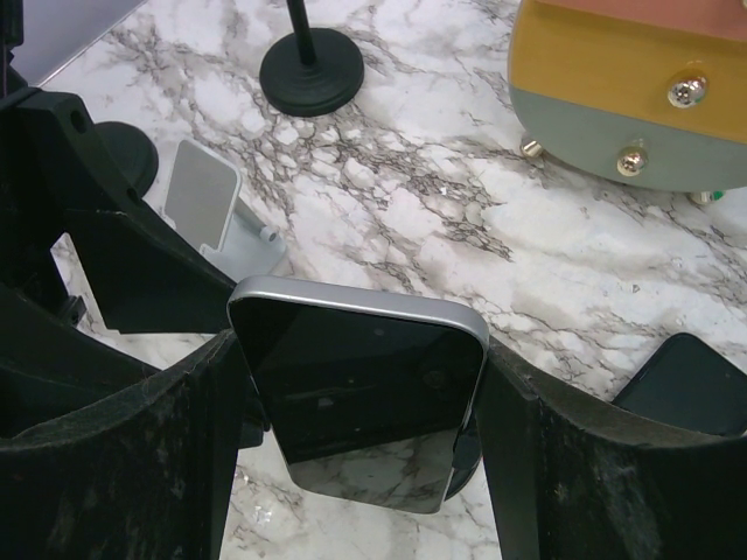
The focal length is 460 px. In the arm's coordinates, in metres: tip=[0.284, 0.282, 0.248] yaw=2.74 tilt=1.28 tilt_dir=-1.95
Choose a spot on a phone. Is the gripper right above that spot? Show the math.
Phone: pixel (367, 376)
Where the gripper would land: (359, 343)
Error right in the image ≈ 0.004 m
Error up in the image ≈ -0.014 m
Image right, in the arm's axes = (cos(yaw), sin(yaw)) = (cos(2.74), sin(2.74)) = (-0.920, 0.391)
Image up, in the arm's axes = (-sin(yaw), cos(yaw)) = (-0.391, -0.920)
Move = error right × image right + error up × image up = 0.004 × (-0.920, 0.391) + (-0.014) × (-0.391, -0.920) = (0.002, 0.014) m
New position = tip + move = (0.284, 0.282) + (0.002, 0.014) = (0.286, 0.296) m
Distance to move = √(0.002² + 0.014²) = 0.014 m
Lined up (within 0.02 m)? 0.014 < 0.02, so yes
